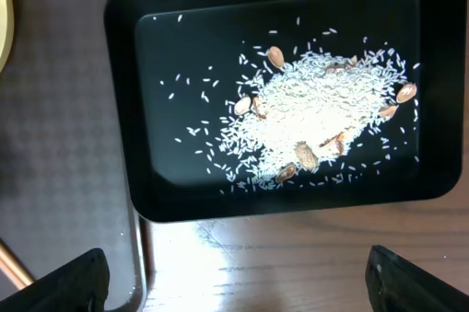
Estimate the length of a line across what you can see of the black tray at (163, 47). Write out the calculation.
Physical size ≈ 27.7 cm
Edge pixels: (118, 110), (463, 110)
Size in pixels = 463 - 118 = 345 px
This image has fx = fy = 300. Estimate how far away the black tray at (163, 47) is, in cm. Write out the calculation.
Distance from the camera = focal length · physical size / size in pixels = 300 · 27.7 / 345 = 24.1 cm
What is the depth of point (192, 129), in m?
0.274
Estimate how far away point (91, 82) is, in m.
0.268
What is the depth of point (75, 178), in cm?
28.3
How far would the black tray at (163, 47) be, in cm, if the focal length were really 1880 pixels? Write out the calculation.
Distance from the camera = focal length · physical size / size in pixels = 1880 · 27.7 / 345 = 150.9 cm
